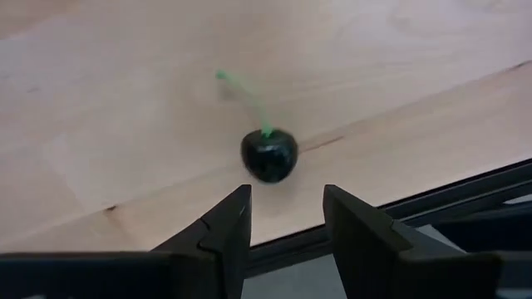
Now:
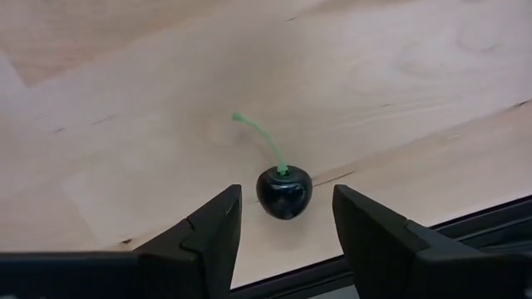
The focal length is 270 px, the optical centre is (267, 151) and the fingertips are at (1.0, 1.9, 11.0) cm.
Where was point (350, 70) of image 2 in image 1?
[341, 28]
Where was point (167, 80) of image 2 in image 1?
[148, 38]
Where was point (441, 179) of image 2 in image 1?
[437, 144]
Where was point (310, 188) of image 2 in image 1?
[296, 151]
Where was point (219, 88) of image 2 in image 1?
[204, 46]
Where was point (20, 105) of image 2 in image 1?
out of view
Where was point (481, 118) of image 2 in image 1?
[479, 80]
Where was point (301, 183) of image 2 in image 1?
[286, 145]
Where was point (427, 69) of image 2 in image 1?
[423, 28]
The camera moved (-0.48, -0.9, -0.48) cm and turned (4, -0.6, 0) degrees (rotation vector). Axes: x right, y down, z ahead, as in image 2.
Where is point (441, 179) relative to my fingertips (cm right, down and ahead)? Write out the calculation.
In image 1: (437, 144)
Lens distortion: small
Without the rotation = (437, 144) rotated by (-4, 0.6, 0) degrees = (441, 163)
Disparity in y = 163 - 179 = -16 px
Pixels from centre = 163 - 151 = 12 px
Depth = (focal length * move down - pixels from centre * move ahead) / disparity = (270 * (-0.9) - 12 * (-0.48)) / (-16) = (-243 - (-5.76)) / (-16) = -237.24 / (-16) = 14.8 cm
Right of the camera = (x - centre x) * depth / focal length = (441 - 267) * 14.8 / 270 = 9.5 cm
Down from the camera = (y - centre y) * depth / focal length = (179 - 151) * 14.8 / 270 = 1.5 cm
Offset = (right, down, depth) - fingertips = (9.5, 1.5, 14.8) - (1.0, 1.9, 11.0) = (8.5, -0.4, 3.8) cm
Would closing now pinch that exact spot? no
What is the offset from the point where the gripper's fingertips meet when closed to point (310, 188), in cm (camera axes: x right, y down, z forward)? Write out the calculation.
In image 1: (296, 151)
Lens distortion: small
Without the rotation = (296, 151) rotated by (-4, 0.6, 0) degrees = (299, 170)
Disparity in y = 170 - 188 = -18 px
Pixels from centre = 170 - 151 = 19 px
Depth = (focal length * move down - pixels from centre * move ahead) / disparity = (270 * (-0.9) - 19 * (-0.48)) / (-18) = (-243 - (-9.12)) / (-18) = -233.88 / (-18) = 13.0 cm
Right of the camera = (x - centre x) * depth / focal length = (310 - 267) * 13.0 / 270 = 2.1 cm
Down from the camera = (y - centre y) * depth / focal length = (188 - 151) * 13.0 / 270 = 1.8 cm
Offset = (right, down, depth) - fingertips = (2.1, 1.8, 13.0) - (1.0, 1.9, 11.0) = (1.1, -0.1, 2.0) cm
Would closing now pinch that exact spot? no
